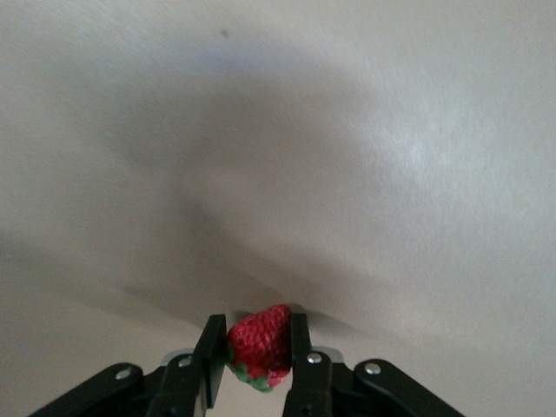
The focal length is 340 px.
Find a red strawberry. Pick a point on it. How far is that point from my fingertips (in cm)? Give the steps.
Where the fingertips would meet: at (258, 332), depth ≈ 16.4 cm
Red strawberry: at (259, 340), depth ≈ 13.8 cm
Ahead = object depth − fingertip depth = 13.8 − 16.4 = -2.6 cm
Right of the fingertips ≈ 0.2 cm
Down from the fingertips ≈ -0.6 cm
Total distance = √(ahead² + right² + down²) = √((-2.6)² + 0.2² + (-0.6)²) = 2.7 cm
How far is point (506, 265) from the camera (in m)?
0.146
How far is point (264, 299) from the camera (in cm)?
16.2
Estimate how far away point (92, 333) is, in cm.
17.6
